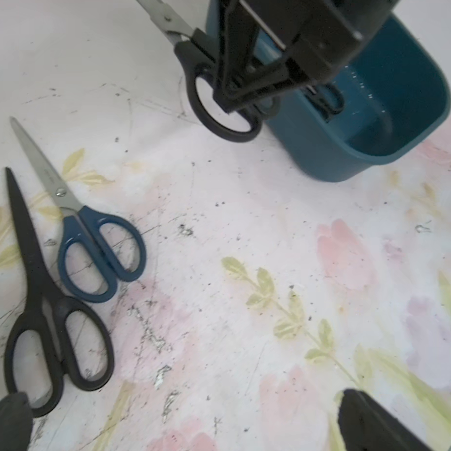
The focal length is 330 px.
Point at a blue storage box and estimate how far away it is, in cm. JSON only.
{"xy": [391, 83], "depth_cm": 36.4}
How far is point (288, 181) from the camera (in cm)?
32.3
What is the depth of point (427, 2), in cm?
46.6
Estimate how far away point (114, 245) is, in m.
0.270
